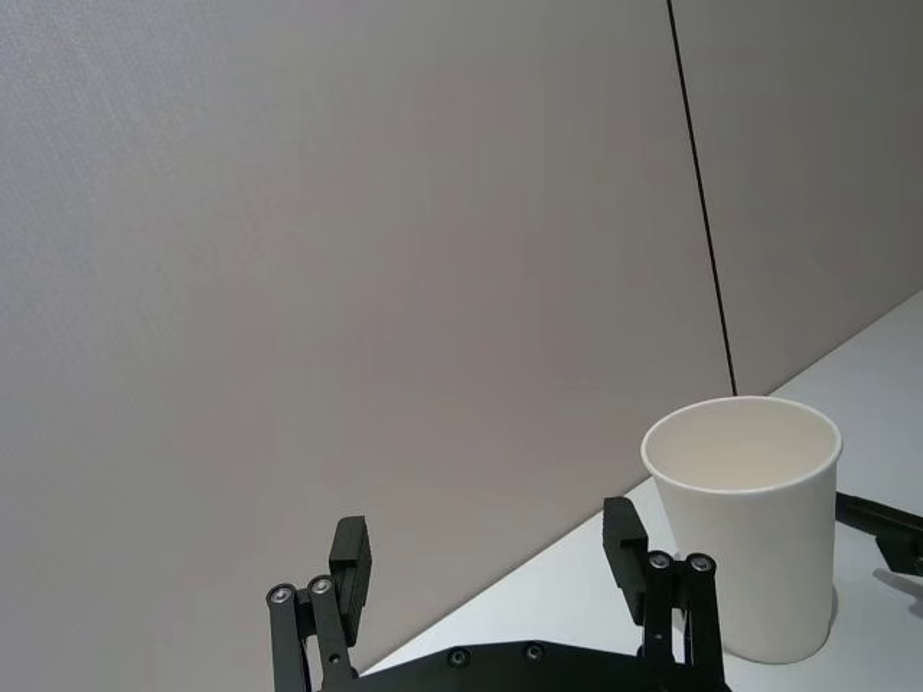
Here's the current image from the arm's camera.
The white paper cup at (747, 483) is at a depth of 314 mm.
